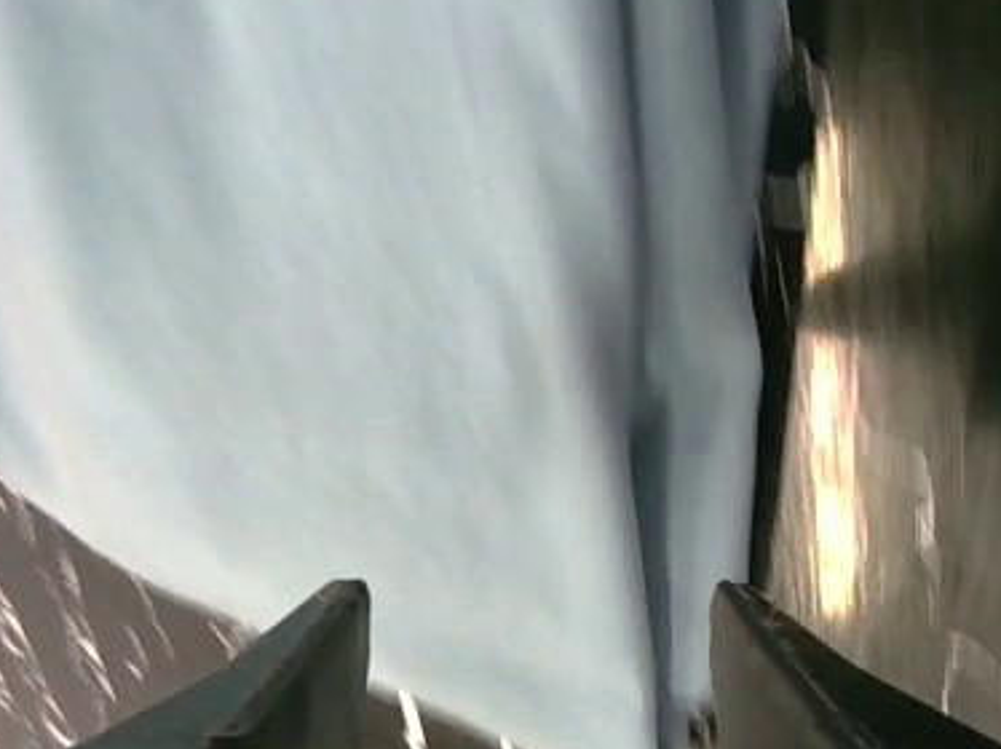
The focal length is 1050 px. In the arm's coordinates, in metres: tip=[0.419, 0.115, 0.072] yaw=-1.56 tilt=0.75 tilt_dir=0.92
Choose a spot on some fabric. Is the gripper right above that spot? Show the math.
Fabric: pixel (314, 145)
Going straight down, the gripper lands at: (712, 472)
Gap right in the picture ≈ -0.075 m
Gap up in the picture ≈ 0.053 m
Picture right, in the arm's axes = (cos(yaw), sin(yaw)) = (cos(-1.56), sin(-1.56)) = (0.011, -1.000)
Picture up, in the arm's axes = (-sin(yaw), cos(yaw)) = (1.000, 0.011)
Move = gap right × picture right + gap up × picture up = -0.075 × (0.011, -1.000) + 0.053 × (1.000, 0.011) = (0.052, 0.076) m
Goal = tip + move = (0.419, 0.115) + (0.052, 0.076) = (0.471, 0.191) m
Length of the move = √(0.052² + 0.076²) = 0.092 m
Lined up (within 0.02 m)? 0.092 ≥ 0.02, so no
